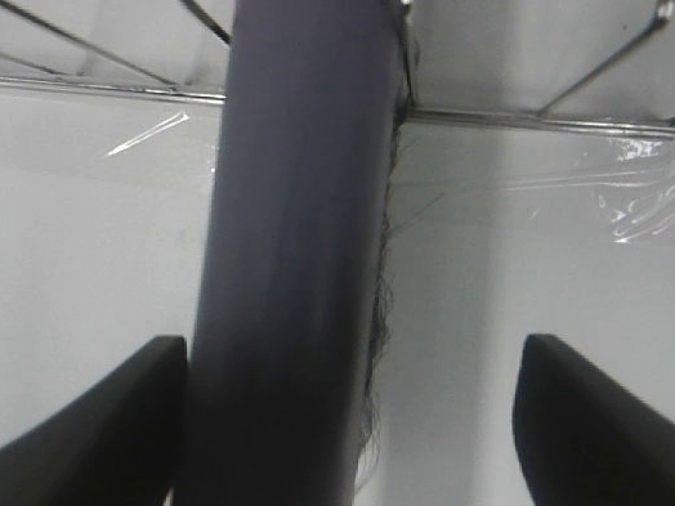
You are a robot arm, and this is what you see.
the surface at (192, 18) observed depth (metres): 0.20
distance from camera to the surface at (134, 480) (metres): 0.10
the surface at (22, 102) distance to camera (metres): 0.21
